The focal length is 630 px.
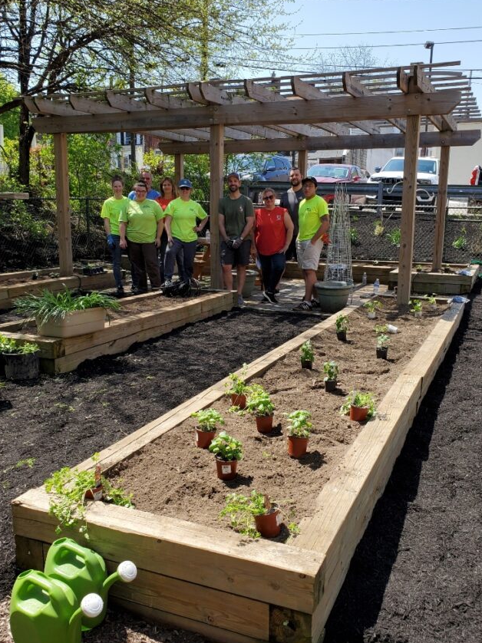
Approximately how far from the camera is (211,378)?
574 cm

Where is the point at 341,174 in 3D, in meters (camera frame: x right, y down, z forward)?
(3.37, -4.91, 21.37)

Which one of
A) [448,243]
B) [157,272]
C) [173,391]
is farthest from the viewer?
[448,243]

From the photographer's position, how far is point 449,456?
13.7 feet

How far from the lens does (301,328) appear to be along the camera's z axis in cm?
805

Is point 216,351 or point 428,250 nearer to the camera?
point 216,351

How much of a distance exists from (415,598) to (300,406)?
6.33 feet

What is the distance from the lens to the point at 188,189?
8855 millimetres

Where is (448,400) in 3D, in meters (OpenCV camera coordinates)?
(1.76, 0.67, 5.35)

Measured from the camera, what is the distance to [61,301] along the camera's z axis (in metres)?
6.13

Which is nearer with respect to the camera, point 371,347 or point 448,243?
point 371,347

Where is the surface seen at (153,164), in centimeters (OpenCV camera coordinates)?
(-257, -461, 1866)

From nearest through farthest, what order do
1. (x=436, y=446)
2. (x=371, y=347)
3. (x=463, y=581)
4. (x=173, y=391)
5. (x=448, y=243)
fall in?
(x=463, y=581)
(x=436, y=446)
(x=173, y=391)
(x=371, y=347)
(x=448, y=243)

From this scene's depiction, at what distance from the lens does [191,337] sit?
748cm

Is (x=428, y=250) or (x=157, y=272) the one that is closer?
(x=157, y=272)

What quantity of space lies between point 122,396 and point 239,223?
4.69 metres

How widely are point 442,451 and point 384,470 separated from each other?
2.60ft

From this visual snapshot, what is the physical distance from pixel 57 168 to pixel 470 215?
414 inches

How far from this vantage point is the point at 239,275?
32.0ft

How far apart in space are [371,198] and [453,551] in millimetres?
18608

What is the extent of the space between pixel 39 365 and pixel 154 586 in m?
3.75

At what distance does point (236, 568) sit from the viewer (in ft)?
7.66

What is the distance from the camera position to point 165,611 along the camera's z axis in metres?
2.50
